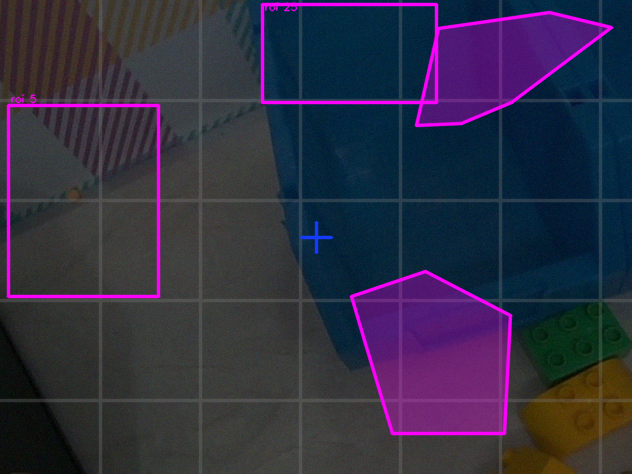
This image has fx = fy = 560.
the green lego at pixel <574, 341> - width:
0.033 m
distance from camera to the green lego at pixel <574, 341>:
0.302 m
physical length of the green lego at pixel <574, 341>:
0.050 m
